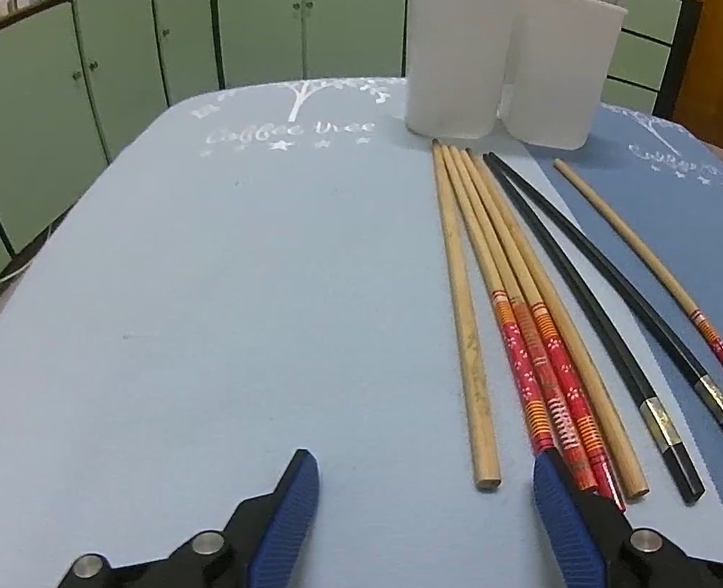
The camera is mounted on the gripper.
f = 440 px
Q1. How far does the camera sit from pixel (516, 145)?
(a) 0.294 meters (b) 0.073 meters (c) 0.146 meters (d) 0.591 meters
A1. (a)

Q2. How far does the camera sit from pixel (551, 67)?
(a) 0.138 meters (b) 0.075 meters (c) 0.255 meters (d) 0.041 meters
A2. (c)

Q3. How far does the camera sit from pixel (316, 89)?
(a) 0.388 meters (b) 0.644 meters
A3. (a)

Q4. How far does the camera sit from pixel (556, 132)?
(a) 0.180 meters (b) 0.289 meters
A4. (b)

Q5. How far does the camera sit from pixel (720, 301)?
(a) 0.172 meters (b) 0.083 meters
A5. (a)

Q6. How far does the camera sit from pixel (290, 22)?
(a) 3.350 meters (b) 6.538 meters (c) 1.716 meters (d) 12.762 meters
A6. (c)

